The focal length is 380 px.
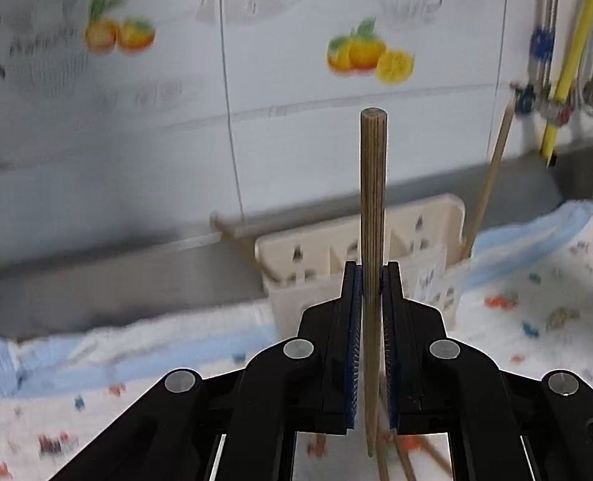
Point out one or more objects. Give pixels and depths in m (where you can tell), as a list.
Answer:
- wooden chopstick [372, 197]
- printed cloth [556, 334]: 0.360 m
- beige utensil holder [306, 253]: 0.343 m

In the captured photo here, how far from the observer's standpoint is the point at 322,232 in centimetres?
33.8

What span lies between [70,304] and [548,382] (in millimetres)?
443

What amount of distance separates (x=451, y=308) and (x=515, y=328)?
0.310 feet

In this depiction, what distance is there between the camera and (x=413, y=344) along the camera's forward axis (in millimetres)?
82

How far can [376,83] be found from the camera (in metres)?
0.366

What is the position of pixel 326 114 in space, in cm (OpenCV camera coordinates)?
(2.8, -12.7, 37.2)

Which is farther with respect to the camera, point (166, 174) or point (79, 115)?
point (166, 174)

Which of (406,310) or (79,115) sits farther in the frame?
(79,115)

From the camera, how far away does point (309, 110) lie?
36.5cm

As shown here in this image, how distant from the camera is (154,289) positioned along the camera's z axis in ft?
1.302

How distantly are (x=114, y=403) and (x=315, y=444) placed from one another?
210mm

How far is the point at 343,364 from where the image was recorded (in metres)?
0.080

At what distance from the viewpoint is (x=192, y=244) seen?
38.1cm

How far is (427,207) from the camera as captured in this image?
0.354 metres

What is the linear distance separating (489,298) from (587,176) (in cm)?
36.3

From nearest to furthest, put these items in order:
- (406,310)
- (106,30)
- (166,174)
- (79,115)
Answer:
(406,310)
(106,30)
(79,115)
(166,174)

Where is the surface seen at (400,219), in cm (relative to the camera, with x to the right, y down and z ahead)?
(9.8, -1.9, 35.3)
